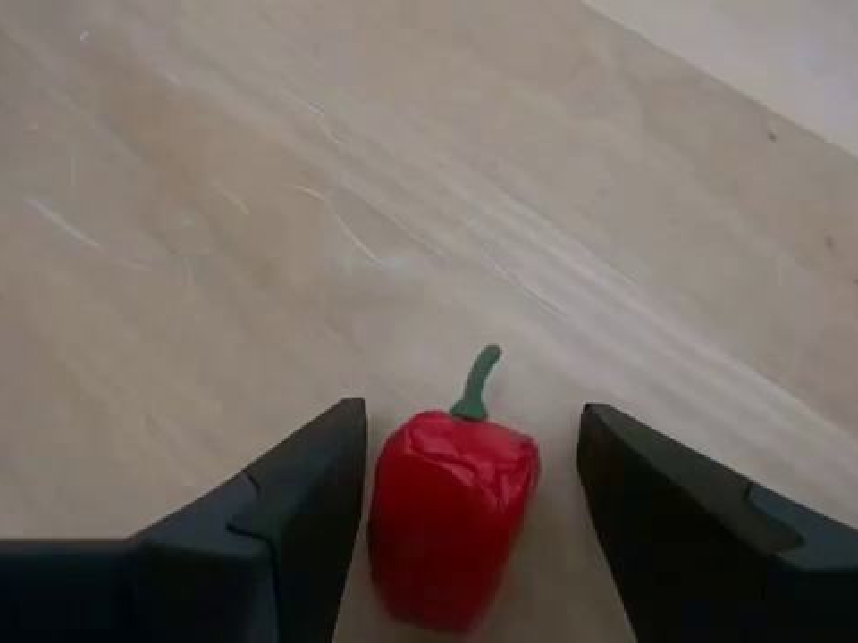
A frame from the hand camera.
Could you work out how far sideways the hand must move to line up with the red pepper? Answer: From here, 0.6 centimeters to the left.
